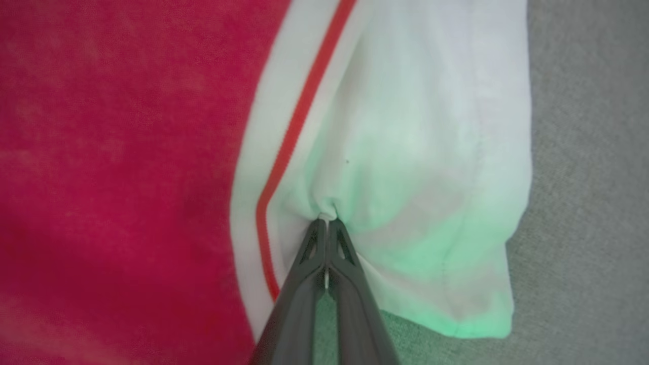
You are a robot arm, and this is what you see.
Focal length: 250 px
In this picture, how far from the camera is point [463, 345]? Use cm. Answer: 11.3 centimetres
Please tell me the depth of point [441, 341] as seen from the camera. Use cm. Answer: 11.1 centimetres
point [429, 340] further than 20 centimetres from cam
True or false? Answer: False
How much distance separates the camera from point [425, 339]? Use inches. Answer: 4.3 inches
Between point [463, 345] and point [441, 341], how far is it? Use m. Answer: 0.012 metres
